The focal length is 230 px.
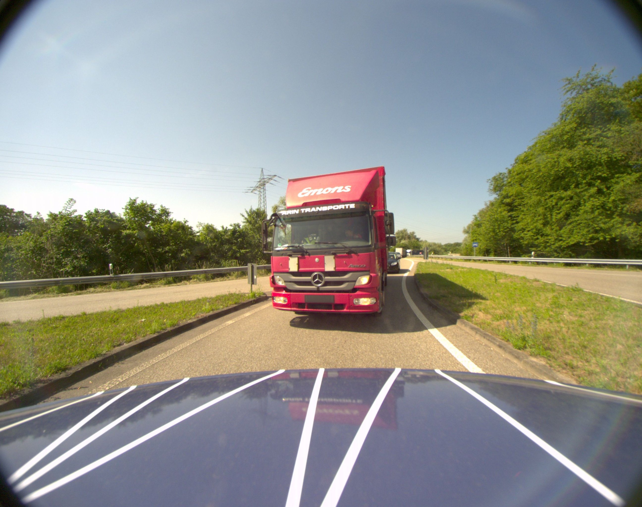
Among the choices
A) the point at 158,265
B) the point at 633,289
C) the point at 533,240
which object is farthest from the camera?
the point at 533,240

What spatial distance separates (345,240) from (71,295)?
1344cm

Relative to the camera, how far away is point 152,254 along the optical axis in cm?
1919

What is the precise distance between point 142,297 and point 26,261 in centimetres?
1152

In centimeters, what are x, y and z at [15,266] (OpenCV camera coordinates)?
(-1918, 62, 1410)

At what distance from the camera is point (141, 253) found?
19.2 meters

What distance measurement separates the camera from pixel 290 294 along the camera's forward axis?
14.5 feet

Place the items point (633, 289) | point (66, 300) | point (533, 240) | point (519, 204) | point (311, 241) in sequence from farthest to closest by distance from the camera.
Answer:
1. point (519, 204)
2. point (533, 240)
3. point (66, 300)
4. point (633, 289)
5. point (311, 241)

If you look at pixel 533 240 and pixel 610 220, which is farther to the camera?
pixel 533 240

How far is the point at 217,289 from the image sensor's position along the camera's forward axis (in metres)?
11.4

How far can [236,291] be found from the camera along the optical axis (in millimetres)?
10630

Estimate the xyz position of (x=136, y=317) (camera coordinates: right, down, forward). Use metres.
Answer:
(-4.93, 1.63, 5.97)

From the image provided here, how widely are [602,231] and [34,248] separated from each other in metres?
43.1

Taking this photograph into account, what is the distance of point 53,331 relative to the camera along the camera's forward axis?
16.8 ft

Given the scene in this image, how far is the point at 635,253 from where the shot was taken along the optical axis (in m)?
20.0

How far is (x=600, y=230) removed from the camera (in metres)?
19.1

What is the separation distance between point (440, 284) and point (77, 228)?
21.8 meters

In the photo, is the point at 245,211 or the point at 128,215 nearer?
the point at 128,215

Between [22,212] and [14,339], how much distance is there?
374ft

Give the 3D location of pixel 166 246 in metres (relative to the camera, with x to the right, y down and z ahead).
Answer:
(-14.91, -0.91, 21.54)

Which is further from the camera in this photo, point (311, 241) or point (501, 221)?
point (501, 221)

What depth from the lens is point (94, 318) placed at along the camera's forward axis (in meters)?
5.95

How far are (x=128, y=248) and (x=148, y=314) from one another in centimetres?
1441
